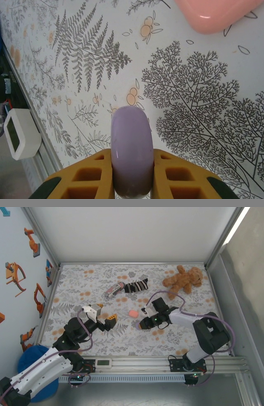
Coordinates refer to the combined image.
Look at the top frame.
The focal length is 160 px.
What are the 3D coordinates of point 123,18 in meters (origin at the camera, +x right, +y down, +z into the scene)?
(-0.008, -0.075, 0.151)

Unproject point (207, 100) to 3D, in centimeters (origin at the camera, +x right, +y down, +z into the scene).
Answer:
(5.0, 0.1, 10.7)

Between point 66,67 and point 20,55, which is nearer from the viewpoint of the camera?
point 66,67

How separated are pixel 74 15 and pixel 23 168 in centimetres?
33.1

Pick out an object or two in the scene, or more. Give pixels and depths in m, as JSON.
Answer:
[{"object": "round pale purple charging case", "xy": [130, 149], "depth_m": 0.070}]

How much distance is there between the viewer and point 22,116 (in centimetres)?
29.4

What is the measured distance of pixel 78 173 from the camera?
69mm

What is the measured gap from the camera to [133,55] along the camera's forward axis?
145mm

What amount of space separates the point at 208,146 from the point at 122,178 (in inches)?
2.61

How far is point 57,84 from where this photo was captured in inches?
9.37

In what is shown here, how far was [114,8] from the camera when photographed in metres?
0.158

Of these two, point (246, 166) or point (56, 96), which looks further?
point (56, 96)

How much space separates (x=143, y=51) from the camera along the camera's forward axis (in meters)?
0.138

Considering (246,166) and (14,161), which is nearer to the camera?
(246,166)

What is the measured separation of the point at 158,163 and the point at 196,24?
8.0cm

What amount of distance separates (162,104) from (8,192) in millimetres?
528

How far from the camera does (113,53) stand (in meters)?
0.161

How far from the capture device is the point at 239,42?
0.094m
